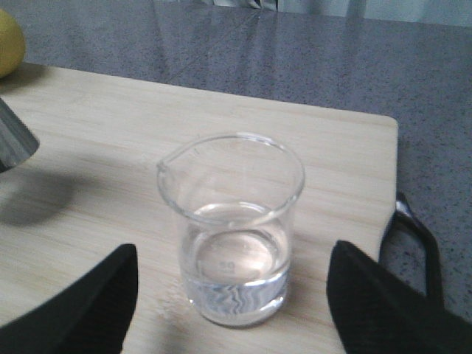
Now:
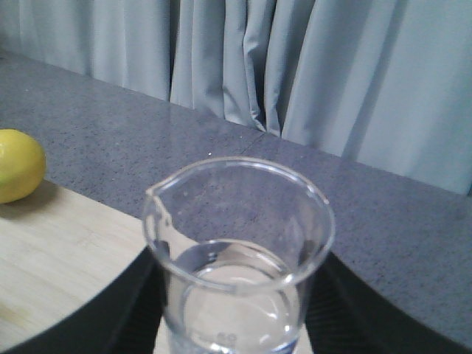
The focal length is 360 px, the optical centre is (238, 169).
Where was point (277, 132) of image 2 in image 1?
[273, 5]
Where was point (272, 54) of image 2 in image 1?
out of view
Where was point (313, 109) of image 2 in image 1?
out of view
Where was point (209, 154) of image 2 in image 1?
[202, 33]
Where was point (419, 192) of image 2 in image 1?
[434, 31]
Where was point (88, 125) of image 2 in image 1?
[70, 26]
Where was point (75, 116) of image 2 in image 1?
[55, 23]
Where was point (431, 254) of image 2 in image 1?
[454, 74]
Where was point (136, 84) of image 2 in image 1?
out of view
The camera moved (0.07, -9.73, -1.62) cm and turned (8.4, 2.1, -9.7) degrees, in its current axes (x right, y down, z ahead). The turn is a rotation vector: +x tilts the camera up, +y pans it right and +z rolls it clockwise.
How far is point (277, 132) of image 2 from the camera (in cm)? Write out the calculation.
Match in image 1: (273, 5)
Lens distortion: small
With the camera's turn undone = (273, 5) rotated by (-8.4, -2.1, 9.7) degrees = (280, 72)
Parallax in y = 72 - 132 = -60 px
Pixels from centre = 72 - 169 = -97 px
Depth = (focal length * move down - pixels from centre * move ahead) / parallax = (360 * (-9.73) - (-97) * (-1.62)) / (-60) = (-3502.8 - 157.14) / (-60) = -3659.94 / (-60) = 61.0 cm
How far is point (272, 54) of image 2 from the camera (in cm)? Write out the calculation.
Match in image 1: out of view, so can't triangulate
Depth ≈ 55.7 cm
